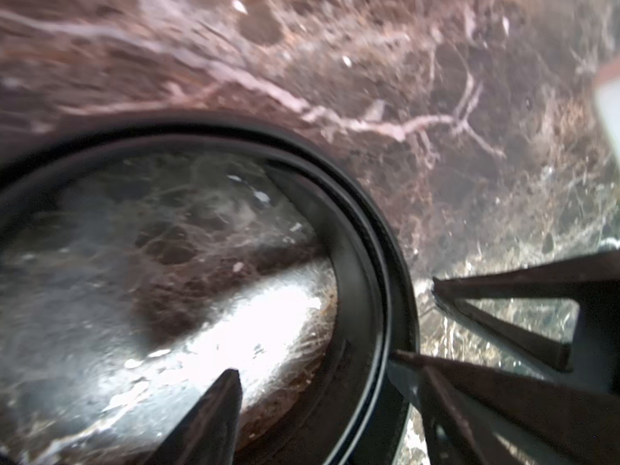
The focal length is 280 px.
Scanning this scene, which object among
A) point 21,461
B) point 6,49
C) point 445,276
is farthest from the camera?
point 445,276

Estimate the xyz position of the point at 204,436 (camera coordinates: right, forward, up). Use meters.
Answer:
(-0.026, 0.073, -0.048)

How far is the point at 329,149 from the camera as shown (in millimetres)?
125

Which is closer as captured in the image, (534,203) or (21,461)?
(21,461)

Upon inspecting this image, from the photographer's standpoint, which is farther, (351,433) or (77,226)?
(351,433)

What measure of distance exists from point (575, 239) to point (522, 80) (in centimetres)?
14.7

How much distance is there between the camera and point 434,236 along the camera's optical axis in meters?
0.159

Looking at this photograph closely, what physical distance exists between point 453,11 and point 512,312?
7.85 inches

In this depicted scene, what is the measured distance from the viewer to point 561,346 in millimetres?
116

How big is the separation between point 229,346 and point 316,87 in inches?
4.35

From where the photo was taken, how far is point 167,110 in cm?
9.9

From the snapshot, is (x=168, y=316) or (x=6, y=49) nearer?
(x=6, y=49)

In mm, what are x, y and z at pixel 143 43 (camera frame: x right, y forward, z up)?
(-54, 94, 58)

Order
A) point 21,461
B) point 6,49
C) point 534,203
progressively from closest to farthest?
point 6,49 < point 21,461 < point 534,203

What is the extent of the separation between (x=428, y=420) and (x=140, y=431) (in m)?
0.110

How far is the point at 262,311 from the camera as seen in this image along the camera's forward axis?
0.127 m

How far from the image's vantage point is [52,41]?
86 mm

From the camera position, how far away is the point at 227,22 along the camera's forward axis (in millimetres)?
101

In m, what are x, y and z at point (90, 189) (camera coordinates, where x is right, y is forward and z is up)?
(-0.071, 0.096, 0.013)

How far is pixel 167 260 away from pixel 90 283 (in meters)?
0.024

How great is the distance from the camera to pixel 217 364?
12.4cm

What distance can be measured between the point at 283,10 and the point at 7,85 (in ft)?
0.292

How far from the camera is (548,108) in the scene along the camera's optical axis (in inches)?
7.09
